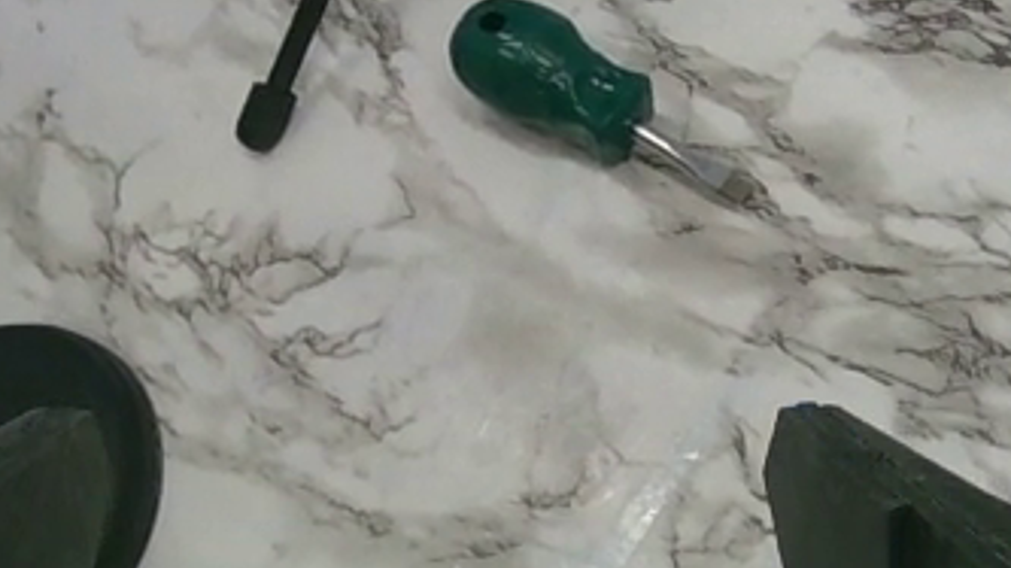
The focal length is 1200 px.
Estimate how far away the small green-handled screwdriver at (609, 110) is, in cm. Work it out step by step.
True span ≈ 9.8 cm
Endpoints: (459, 21), (756, 199)
Span in the image = √((756 − 459)² + (199 − 21)²) = 346 px
Distance = focal length × true span / span in the image = 1200 × 9.8 / 346 = 34.0 cm
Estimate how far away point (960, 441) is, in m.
0.287
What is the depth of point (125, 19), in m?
0.434
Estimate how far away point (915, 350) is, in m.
0.300
